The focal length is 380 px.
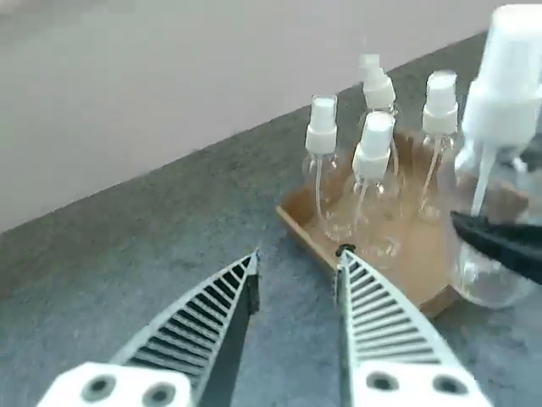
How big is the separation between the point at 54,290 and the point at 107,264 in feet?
0.209

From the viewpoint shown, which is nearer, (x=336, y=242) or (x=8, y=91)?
(x=336, y=242)

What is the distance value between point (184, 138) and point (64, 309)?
250 mm

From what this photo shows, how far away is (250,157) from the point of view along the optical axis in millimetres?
470

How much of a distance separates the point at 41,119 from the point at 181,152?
16.7cm

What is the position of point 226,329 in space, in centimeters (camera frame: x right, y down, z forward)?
(-1.1, 3.2, 9.8)

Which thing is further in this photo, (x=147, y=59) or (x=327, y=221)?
(x=147, y=59)

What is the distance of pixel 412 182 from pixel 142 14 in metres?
0.329

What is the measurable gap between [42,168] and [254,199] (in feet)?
0.927

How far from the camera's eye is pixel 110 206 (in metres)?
0.488

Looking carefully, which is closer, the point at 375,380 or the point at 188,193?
the point at 375,380

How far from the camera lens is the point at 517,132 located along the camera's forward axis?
5.01 inches

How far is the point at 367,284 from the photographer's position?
0.107 m

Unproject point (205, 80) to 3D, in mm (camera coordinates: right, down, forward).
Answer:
(-81, -151, 476)

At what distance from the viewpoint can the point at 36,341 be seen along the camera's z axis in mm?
386

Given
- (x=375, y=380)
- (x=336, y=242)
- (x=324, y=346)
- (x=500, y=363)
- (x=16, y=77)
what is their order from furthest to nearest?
(x=16, y=77)
(x=336, y=242)
(x=324, y=346)
(x=500, y=363)
(x=375, y=380)

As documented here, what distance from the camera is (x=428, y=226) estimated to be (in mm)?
337

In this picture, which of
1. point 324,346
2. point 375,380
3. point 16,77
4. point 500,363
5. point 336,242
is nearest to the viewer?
point 375,380

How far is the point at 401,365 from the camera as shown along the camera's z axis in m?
0.076

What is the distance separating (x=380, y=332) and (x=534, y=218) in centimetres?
9.2

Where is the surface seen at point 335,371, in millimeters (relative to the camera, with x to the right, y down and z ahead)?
(48, 125, 285)

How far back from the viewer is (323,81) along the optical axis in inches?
20.61

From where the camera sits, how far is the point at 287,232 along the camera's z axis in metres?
0.379
